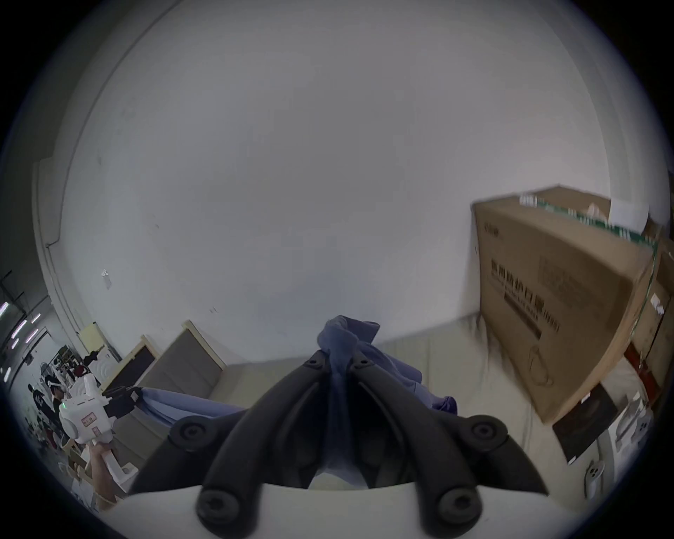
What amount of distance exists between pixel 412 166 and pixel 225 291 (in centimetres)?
91.7

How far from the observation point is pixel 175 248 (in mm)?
770

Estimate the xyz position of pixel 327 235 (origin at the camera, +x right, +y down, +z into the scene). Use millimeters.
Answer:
(-33, -119, 688)

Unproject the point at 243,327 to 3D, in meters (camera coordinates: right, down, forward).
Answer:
(-0.472, 0.294, 0.915)

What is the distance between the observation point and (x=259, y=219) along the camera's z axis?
2.237 ft

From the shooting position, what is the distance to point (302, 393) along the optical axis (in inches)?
2.77

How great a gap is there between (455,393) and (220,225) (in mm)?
1050

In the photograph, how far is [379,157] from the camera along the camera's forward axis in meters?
0.558

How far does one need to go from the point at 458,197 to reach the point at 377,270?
1.303 feet

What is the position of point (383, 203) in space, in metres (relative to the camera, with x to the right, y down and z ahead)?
(0.154, -0.219, 0.622)

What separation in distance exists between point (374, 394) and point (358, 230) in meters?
0.632

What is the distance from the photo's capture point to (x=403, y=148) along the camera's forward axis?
537 millimetres

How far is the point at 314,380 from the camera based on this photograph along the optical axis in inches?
3.10

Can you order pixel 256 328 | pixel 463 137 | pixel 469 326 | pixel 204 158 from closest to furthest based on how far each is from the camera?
pixel 463 137 → pixel 204 158 → pixel 469 326 → pixel 256 328

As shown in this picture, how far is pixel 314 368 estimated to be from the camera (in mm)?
87

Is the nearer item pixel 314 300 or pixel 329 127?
pixel 329 127

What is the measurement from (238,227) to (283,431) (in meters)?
0.778

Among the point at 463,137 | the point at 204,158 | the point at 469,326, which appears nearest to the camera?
the point at 463,137

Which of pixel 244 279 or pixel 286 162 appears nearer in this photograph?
pixel 286 162

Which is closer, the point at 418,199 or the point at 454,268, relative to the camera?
the point at 418,199

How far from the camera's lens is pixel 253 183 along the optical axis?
2.057ft

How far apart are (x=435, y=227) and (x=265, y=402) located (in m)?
0.712

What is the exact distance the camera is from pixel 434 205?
60.4 cm
